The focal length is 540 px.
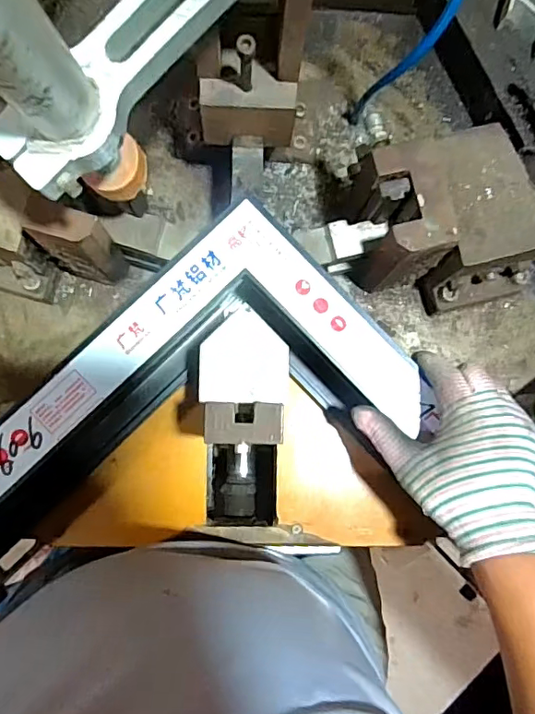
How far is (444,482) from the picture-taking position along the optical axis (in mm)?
381

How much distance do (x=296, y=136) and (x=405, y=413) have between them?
27.1 cm

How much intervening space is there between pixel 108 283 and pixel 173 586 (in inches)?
11.83

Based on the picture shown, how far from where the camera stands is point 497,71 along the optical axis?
0.50 m

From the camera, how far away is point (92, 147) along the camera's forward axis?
285mm

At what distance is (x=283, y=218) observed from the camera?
0.52 metres

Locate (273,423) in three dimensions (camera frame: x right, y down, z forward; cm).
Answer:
(0.4, 4.8, 38.1)

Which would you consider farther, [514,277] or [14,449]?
[514,277]

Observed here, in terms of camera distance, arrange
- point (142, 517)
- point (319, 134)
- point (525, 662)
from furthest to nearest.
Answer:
point (319, 134) > point (142, 517) > point (525, 662)

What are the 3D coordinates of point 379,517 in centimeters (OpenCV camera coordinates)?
(10.2, 14.7, 48.0)

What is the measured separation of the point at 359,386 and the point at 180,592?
0.21 meters

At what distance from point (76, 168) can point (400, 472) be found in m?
0.29

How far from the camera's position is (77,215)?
14.75 inches

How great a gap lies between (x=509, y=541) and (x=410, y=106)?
0.41m

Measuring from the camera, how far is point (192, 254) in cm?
42.9

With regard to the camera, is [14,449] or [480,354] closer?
[14,449]

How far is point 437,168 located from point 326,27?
24.7cm

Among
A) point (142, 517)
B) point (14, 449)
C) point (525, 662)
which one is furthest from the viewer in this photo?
point (142, 517)

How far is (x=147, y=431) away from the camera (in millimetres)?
484

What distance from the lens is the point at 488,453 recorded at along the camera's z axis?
1.228 ft

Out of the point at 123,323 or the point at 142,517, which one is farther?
the point at 142,517

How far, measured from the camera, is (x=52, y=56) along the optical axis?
232mm

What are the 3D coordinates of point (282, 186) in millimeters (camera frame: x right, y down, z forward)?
(15, -160, 520)
